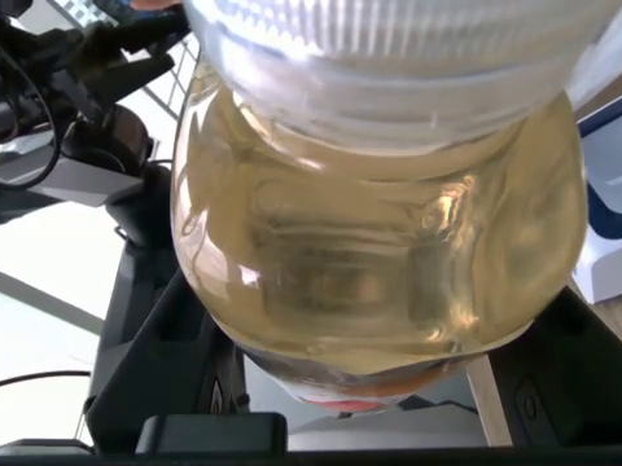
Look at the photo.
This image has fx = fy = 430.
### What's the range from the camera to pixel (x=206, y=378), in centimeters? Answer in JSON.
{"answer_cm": 7.7}

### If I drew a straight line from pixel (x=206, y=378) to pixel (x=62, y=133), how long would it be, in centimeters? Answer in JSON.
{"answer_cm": 40.7}

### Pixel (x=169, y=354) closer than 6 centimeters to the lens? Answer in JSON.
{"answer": false}

